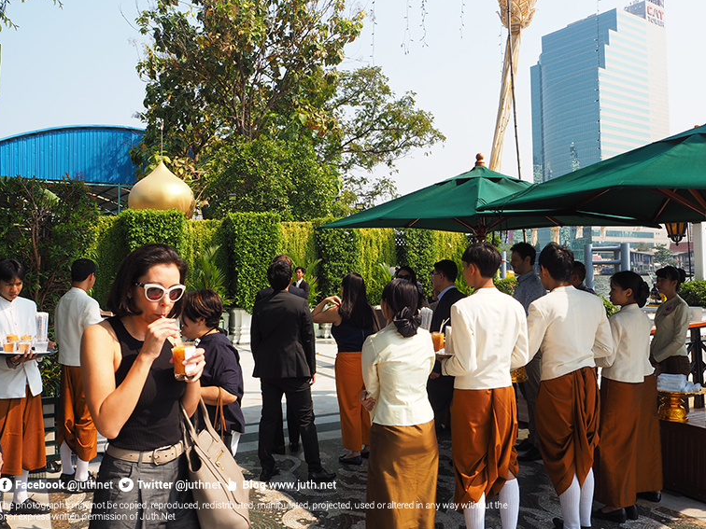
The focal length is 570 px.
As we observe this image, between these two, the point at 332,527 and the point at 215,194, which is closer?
the point at 332,527

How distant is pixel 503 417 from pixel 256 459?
2.84 metres

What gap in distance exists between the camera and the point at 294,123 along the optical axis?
21191 mm

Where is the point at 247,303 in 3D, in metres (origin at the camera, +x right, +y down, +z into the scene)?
(-2.74, 1.02, 14.88)

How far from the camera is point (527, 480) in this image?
4916 mm

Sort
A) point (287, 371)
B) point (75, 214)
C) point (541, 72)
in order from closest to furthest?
point (287, 371) < point (75, 214) < point (541, 72)

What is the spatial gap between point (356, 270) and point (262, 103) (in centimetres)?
844

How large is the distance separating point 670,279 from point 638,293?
5.73 feet

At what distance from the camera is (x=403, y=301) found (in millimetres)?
3362

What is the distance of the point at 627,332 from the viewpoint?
13.8 ft

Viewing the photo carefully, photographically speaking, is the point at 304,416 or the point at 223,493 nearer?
the point at 223,493

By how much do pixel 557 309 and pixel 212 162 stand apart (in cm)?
1689

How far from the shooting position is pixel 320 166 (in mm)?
20433

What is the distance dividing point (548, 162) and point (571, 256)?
7655 centimetres

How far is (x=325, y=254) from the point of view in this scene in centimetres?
1685

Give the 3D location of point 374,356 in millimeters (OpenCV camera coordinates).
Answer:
(126, 534, 3312)

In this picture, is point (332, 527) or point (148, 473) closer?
point (148, 473)

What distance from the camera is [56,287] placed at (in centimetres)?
585

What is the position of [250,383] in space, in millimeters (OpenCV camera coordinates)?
(-1652, 1929, 9233)

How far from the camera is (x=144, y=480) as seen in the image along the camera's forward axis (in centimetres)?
206

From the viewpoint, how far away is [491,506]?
14.7ft

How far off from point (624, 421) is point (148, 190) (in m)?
13.0

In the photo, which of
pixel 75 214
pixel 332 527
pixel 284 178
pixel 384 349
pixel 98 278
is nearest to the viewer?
pixel 384 349
